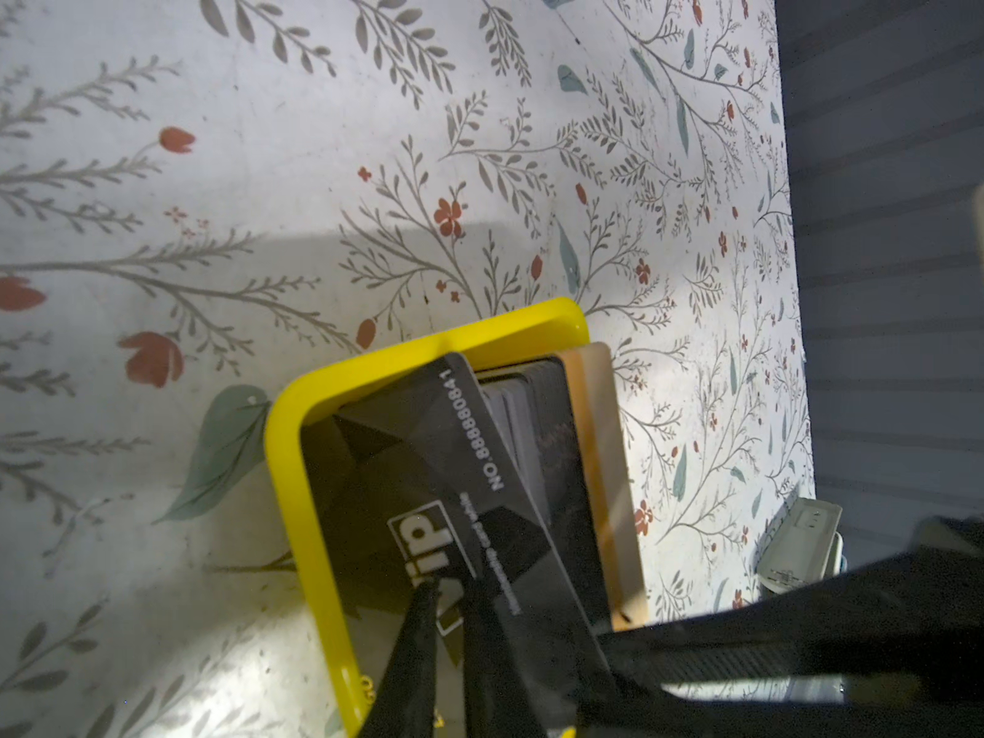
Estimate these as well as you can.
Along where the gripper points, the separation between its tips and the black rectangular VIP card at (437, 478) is 0.011 m.
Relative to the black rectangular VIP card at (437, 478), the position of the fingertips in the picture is lower.
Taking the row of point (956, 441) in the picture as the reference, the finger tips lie below it.
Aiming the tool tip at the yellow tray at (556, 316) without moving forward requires 0.032 m right and 0.048 m up.
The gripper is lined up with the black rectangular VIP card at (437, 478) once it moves 0.001 m left and 0.026 m up.
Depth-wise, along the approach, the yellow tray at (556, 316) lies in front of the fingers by 0.048 m.
